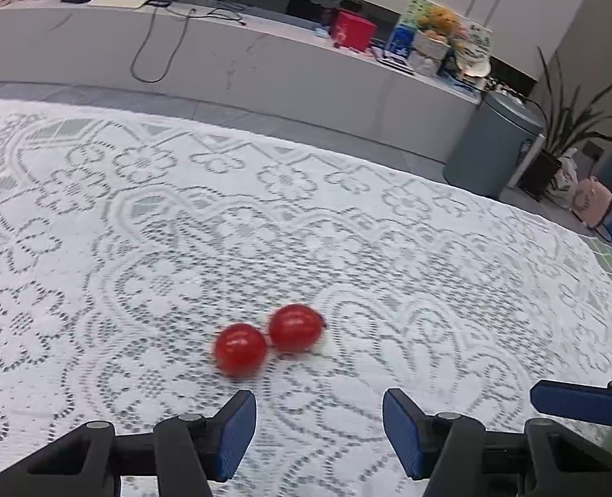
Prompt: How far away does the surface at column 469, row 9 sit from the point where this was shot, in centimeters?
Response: 148 cm

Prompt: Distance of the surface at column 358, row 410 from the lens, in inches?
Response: 10 in

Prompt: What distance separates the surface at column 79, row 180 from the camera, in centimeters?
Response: 33 cm

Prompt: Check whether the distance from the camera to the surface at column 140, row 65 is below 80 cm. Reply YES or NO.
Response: NO

